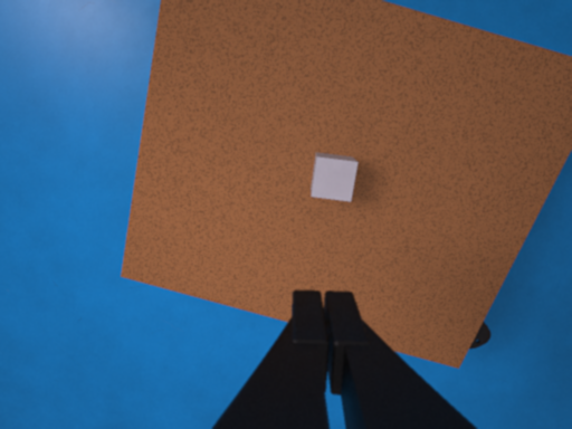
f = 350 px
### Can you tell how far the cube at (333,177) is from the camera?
Roughly 18cm.

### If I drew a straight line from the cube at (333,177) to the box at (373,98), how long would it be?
Roughly 5cm.

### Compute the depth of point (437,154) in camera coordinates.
Roughly 20cm.

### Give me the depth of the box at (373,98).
Roughly 19cm.

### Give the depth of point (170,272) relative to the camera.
Roughly 23cm.

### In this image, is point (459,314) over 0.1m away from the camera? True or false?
True.

